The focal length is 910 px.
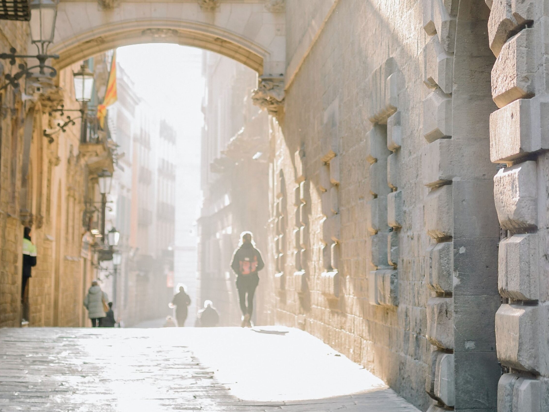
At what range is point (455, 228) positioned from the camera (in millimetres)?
5852

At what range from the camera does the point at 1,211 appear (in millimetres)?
13156

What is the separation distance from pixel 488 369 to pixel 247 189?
25.6 m

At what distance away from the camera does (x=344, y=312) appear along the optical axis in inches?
397

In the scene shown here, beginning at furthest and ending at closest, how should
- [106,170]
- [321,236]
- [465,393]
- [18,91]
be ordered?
[106,170]
[18,91]
[321,236]
[465,393]

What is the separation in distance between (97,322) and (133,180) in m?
31.9

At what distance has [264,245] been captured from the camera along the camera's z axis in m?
28.0

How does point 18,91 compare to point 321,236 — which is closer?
point 321,236

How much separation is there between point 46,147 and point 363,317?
11.4m

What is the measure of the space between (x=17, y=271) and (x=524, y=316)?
1218 centimetres

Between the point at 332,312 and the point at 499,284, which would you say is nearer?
the point at 499,284

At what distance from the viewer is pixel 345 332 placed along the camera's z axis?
32.8ft

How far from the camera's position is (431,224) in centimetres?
610

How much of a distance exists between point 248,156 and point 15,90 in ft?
53.5

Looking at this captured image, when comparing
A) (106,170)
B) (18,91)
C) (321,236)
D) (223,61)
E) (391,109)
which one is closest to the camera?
(391,109)

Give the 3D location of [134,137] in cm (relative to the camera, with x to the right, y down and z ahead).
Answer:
(-816, -397, 5266)

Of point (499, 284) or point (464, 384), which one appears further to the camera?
point (464, 384)

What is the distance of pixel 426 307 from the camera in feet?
21.2

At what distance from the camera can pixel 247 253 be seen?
16.1 metres

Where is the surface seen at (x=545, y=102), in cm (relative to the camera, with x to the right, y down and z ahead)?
(127, -49, 427)

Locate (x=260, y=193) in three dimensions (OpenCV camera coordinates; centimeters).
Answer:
(-46, -41, 3017)

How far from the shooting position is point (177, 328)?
1388 centimetres

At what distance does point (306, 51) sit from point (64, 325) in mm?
12265
